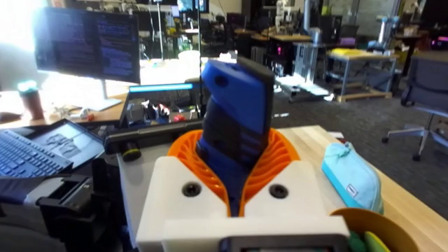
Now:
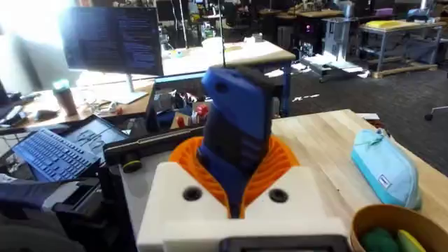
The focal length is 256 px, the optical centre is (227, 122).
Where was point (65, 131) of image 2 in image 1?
[31, 135]
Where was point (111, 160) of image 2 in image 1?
[110, 149]
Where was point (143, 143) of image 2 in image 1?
[143, 133]
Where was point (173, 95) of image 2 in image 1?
[145, 106]
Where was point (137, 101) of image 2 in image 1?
[110, 108]
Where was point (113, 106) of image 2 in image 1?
[85, 111]
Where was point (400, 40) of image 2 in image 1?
[360, 68]
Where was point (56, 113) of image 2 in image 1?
[19, 116]
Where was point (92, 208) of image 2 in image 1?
[79, 203]
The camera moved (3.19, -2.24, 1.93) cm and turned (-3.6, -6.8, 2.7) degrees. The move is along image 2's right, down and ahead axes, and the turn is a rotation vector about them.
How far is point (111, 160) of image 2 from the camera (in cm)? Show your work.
In image 1: (110, 149)
Lens distortion: small
Corrected for the turn = (110, 149) rotated by (3.6, 6.8, -2.7) degrees = (146, 136)
Parallax in x = 146 - 111 = 35 px
Pixels from centre = 146 - 227 = -81 px
Depth = (focal length * move right - pixels from centre * move ahead) / parallax = (256 * 3.19 - (-81) * 1.93) / 35 = (816.64 - (-156.33)) / 35 = 972.97 / 35 = 27.8 cm
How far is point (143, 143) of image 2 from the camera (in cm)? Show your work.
In image 1: (143, 133)
Lens distortion: small
Corrected for the turn = (143, 133) rotated by (3.6, 6.8, -2.7) degrees = (176, 120)
Parallax in x = 176 - 143 = 33 px
Pixels from centre = 176 - 227 = -51 px
Depth = (focal length * move right - pixels from centre * move ahead) / parallax = (256 * 3.19 - (-51) * 1.93) / 33 = (816.64 - (-98.43)) / 33 = 915.07 / 33 = 27.7 cm
